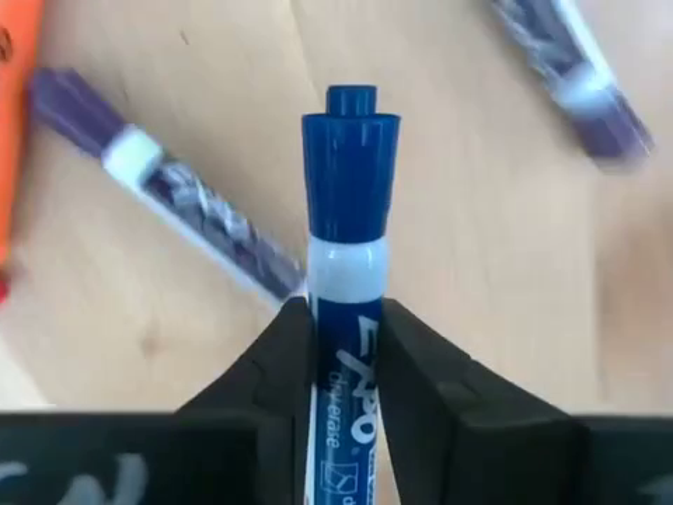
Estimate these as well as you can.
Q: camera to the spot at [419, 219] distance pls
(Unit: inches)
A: Relative to the camera, the spot at [419, 219] sits at a depth of 7 in.
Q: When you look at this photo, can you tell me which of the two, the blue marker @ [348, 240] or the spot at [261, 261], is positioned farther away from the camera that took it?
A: From the camera's viewpoint, the farther of the blue marker @ [348, 240] and the spot at [261, 261] is the spot at [261, 261].
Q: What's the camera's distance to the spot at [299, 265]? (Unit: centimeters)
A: In this image, the depth of the spot at [299, 265] is roughly 17 cm.
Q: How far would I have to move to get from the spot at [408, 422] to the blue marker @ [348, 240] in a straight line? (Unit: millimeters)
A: In the real scene, the spot at [408, 422] and the blue marker @ [348, 240] are separated by 34 mm, point to point.
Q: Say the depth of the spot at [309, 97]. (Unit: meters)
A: The estimated depth of the spot at [309, 97] from the camera is 0.15 m.
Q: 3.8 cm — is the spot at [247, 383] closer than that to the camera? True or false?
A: false
